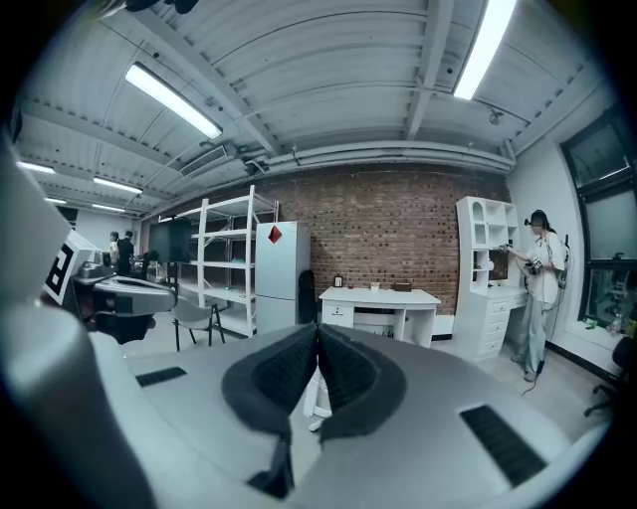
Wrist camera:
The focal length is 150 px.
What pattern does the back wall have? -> The back wall has a pattern of exposed reddish-brown bricks.
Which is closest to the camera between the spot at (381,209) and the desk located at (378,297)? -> The desk located at (378,297).
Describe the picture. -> A fisheye view past a gripper shows a workshop-like room with a brick wall, white shelves, a fridge, white desks, and people standing on both sides.
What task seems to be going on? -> Someone standing at the white shelving unit on the right seems to be handling something at its shelves.
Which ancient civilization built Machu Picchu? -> Machu Picchu was built by the Inca in the 15th century.
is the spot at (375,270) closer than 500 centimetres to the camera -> Yes.
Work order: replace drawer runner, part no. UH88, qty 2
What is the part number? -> UH88
